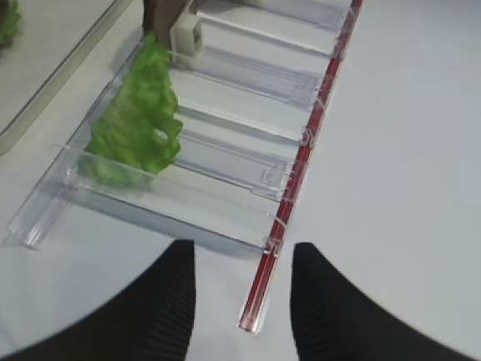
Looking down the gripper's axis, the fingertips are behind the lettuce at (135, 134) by 179 millimeters.
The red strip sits 179 millimeters from the gripper's fingertips.
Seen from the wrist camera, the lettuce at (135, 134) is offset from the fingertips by 79 millimeters to the left.
